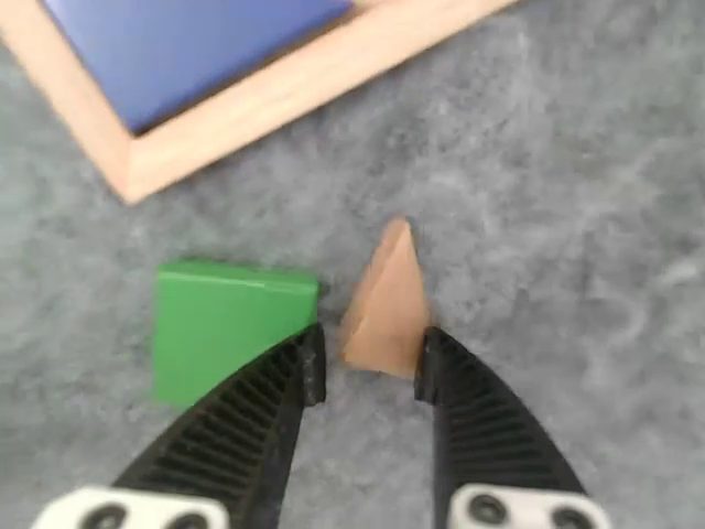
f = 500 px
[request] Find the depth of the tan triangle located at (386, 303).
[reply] 4.8 inches
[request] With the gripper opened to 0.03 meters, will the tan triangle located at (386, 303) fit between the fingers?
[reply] yes
